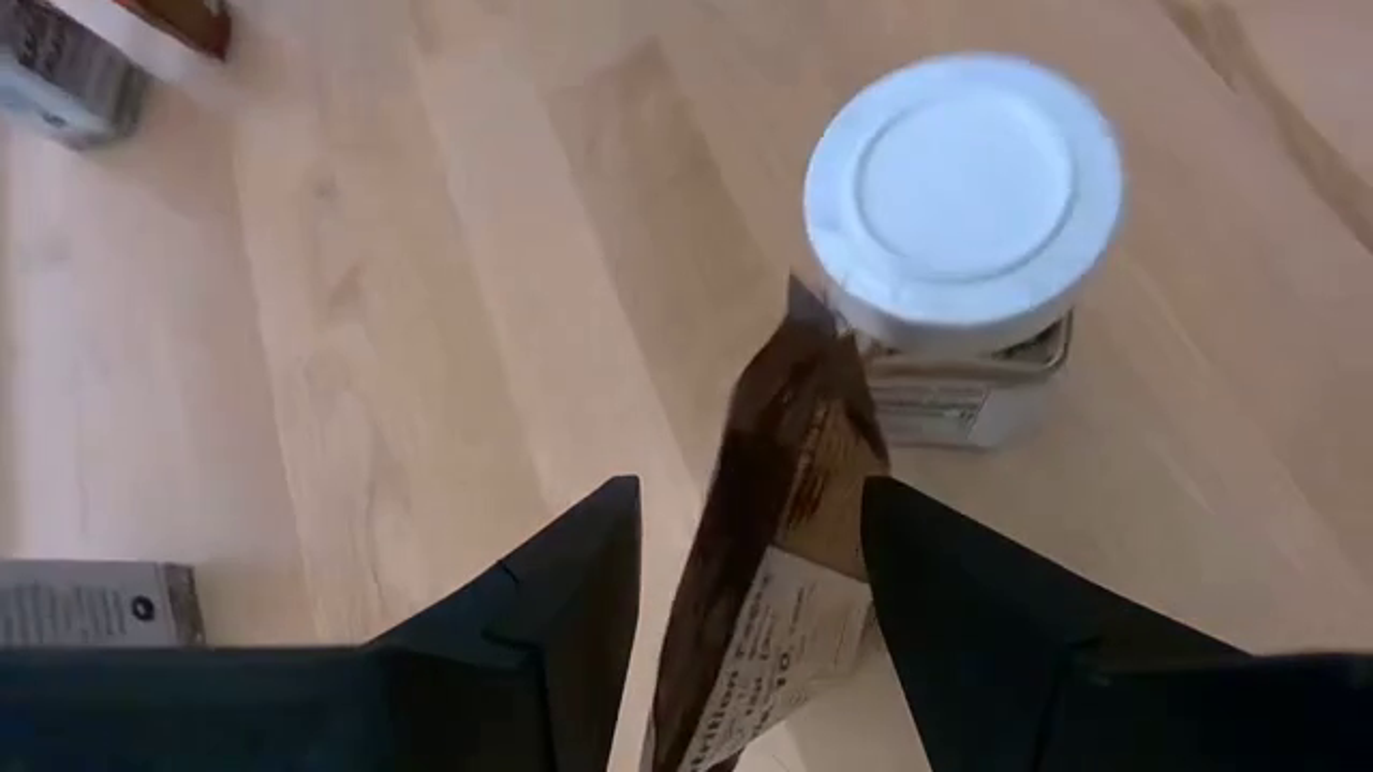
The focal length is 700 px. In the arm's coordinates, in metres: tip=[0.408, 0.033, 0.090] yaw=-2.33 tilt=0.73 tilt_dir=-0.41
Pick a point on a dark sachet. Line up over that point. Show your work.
Dark sachet: pixel (764, 569)
Spot straight below the gripper: (756, 514)
Gap right in the image ≈ 0.003 m
Gap up in the image ≈ -0.009 m
Image right, in the arm's axes = (cos(yaw), sin(yaw)) = (cos(-2.33), sin(-2.33)) = (-0.688, -0.725)
Image up, in the arm's axes = (-sin(yaw), cos(yaw)) = (0.725, -0.688)
Move = gap right × image right + gap up × image up = 0.003 × (-0.688, -0.725) + (-0.009) × (0.725, -0.688) = (-0.009, 0.004) m
New position = tip + move = (0.408, 0.033) + (-0.009, 0.004) = (0.399, 0.037) m
Length of the move = √((-0.009)² + 0.004²) = 0.010 m
Lined up already (within 0.02 m)? 0.010 < 0.02, so yes
